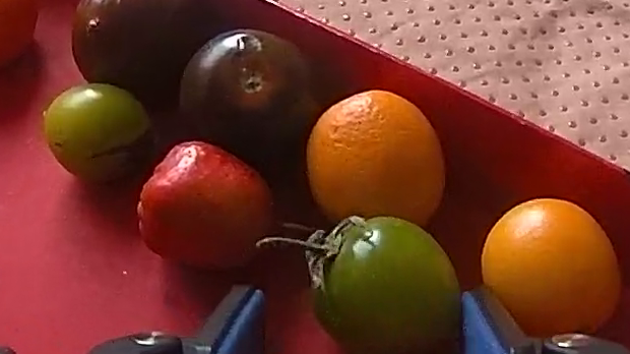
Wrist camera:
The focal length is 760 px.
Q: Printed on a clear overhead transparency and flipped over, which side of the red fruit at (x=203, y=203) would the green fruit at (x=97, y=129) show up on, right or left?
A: Right.
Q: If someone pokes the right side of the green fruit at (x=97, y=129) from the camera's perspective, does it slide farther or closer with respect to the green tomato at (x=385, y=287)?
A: Farther.
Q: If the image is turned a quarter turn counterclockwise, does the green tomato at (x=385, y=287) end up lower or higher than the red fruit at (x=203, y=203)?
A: Higher.
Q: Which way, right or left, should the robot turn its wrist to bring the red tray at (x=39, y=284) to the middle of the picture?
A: Left.
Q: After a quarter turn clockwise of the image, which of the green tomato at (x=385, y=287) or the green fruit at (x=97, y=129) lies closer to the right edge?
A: The green fruit.
